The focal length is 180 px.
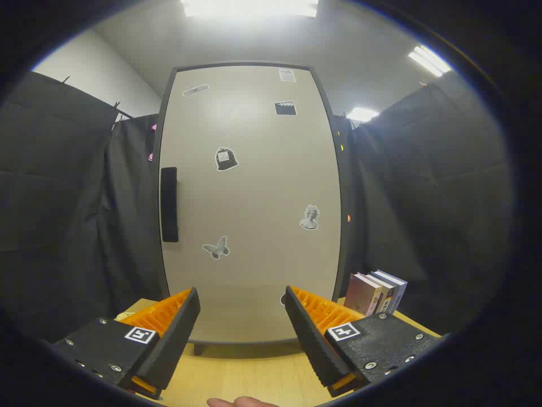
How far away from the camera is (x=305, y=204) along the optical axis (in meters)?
0.330

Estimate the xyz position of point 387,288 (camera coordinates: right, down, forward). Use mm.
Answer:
(323, 246, 370)

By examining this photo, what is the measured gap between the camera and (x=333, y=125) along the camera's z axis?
34.1cm

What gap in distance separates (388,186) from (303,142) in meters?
0.876

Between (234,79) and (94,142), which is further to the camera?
(94,142)

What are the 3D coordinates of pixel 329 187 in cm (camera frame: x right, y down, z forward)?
(11.2, -3.5, 33.7)

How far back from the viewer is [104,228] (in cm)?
74.8

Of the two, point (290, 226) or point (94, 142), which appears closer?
point (290, 226)

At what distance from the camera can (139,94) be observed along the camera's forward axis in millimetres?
1277

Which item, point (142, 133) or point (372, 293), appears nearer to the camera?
point (372, 293)

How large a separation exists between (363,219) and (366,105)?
7.396ft

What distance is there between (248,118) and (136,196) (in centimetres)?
94.3

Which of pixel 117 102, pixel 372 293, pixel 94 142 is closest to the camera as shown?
pixel 372 293

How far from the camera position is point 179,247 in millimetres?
294

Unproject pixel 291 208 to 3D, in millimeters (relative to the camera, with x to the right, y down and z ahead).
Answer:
(36, 10, 327)

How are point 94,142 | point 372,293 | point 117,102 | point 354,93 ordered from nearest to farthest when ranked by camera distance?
point 372,293
point 94,142
point 117,102
point 354,93

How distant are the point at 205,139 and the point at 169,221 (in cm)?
18.3

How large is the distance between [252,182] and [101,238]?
3.487ft

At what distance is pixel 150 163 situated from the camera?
953 millimetres

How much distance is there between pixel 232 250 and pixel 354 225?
1001 mm

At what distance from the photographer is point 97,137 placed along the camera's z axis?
72.9cm

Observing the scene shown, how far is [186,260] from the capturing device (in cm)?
29.6

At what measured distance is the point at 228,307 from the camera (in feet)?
1.000
